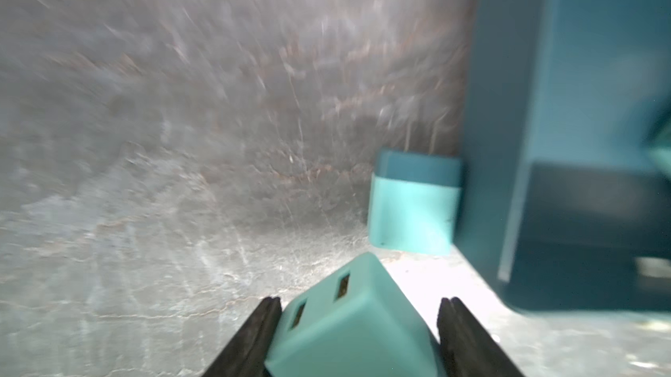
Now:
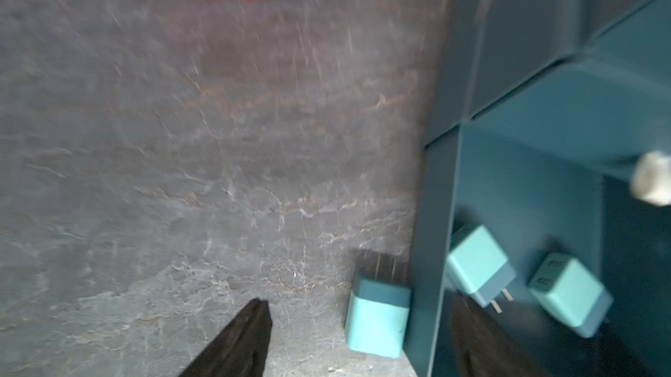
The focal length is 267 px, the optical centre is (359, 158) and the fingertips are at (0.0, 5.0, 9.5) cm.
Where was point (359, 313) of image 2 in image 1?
[386, 201]
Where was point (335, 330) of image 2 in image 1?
[355, 226]
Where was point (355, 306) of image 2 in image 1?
[379, 193]
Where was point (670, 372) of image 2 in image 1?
out of view
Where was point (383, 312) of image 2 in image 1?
[421, 197]
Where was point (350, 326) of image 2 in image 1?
[375, 218]
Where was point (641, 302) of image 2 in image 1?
out of view
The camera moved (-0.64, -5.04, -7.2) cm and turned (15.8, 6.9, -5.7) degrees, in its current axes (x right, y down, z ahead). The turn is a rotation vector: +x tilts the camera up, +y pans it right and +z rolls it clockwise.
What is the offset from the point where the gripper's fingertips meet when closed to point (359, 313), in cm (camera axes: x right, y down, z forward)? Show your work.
Match in image 1: (386, 201)
Lens distortion: small, but non-square pixels can throw off triangulation
Depth by eye ≈ 18.7 cm
Right of the camera ≈ 0.0 cm
Down from the camera ≈ 10.2 cm
Offset = (right, down, depth) - fingertips = (0.0, 10.2, 18.7) - (0.0, 5.0, 9.5) = (0.0, 5.2, 9.2) cm
If I closed now, would that point be between the fingertips? no
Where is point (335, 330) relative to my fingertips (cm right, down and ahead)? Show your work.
Match in image 1: (355, 226)
Lens distortion: small
Corrected for the turn = (355, 226) rotated by (-15.8, -6.9, 5.7) degrees = (308, 311)
Disparity in x = 308 - 335 = -27 px
Pixels from centre = 308 - 359 = -51 px
Depth = (focal length × move right - pixels from centre × move ahead) / disparity = (267 × (-0.64) - (-51) × (-7.2)) / (-27) = (-170.88 - 367.2) / (-27) = -538.08 / (-27) = 19.9 cm
Right of the camera ≈ -1.8 cm
Down from the camera ≈ 12.0 cm
Offset = (right, down, depth) - fingertips = (-1.8, 12.0, 19.9) - (0.0, 5.0, 9.5) = (-1.8, 7.0, 10.4) cm
If I closed now, would that point be between the fingertips? no
